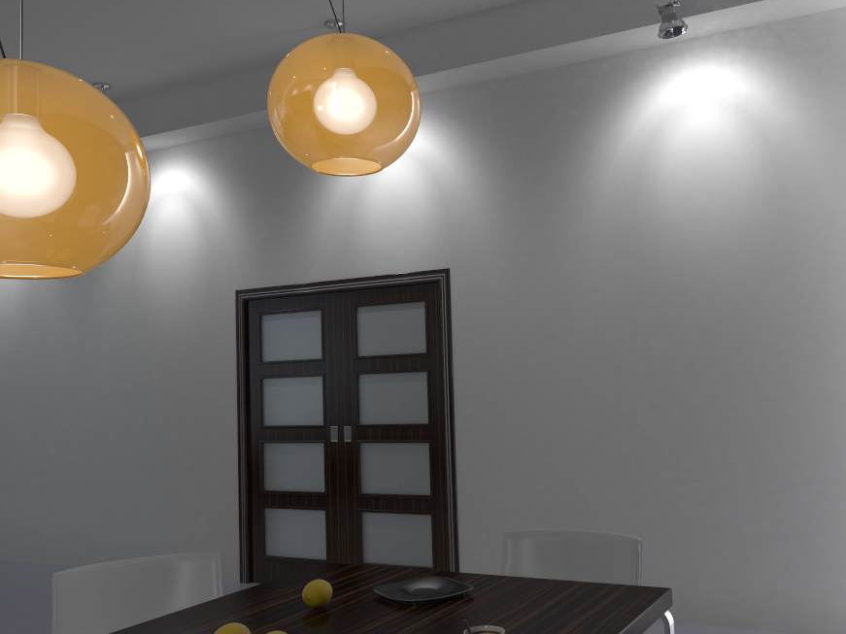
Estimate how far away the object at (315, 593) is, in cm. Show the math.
Endpoints: (302, 593), (332, 593)
True size: about 7.8 cm
Size in the image = 332 - 302 = 30 px
Focal length: about 860 px
Distance = focal length * true size / size in the image = 860 * 7.8 / 30 = 223.6 cm
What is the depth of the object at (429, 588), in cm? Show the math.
Endpoints: (373, 589), (473, 587)
True size: about 26.6 cm
Size in the image = sqrt((473 - 373)^2 + (589 - 587)^2) = 100 px
Distance = focal length * true size / size in the image = 860 * 26.6 / 100 = 228.8 cm
